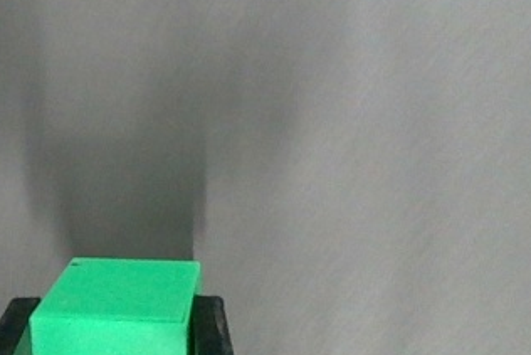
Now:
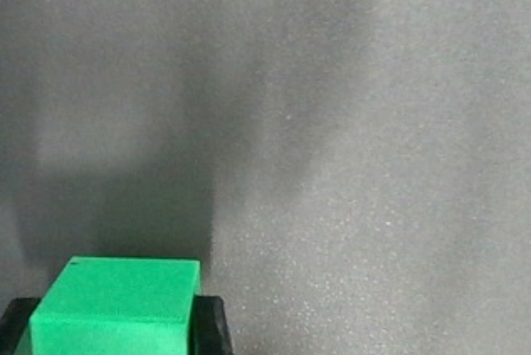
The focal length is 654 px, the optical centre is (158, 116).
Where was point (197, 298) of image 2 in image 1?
on the gripper
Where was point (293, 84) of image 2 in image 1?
out of view
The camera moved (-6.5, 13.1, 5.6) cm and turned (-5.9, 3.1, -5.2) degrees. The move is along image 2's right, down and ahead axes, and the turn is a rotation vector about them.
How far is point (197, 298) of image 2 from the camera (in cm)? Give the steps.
Match in image 1: it moves with the camera, so can't triangulate
Depth ≈ 15.9 cm
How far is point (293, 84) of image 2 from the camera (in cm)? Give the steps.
Match in image 1: out of view, so can't triangulate
Depth ≈ 16.3 cm
